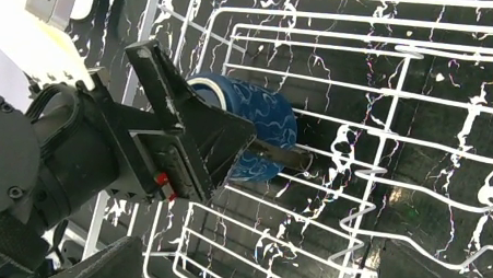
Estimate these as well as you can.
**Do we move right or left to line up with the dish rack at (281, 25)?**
Right

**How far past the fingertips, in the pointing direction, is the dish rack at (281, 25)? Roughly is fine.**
33 centimetres

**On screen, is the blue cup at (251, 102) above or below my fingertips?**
Above

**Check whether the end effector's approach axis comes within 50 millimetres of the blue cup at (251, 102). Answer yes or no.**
No

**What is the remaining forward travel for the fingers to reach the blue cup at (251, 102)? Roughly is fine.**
19 centimetres

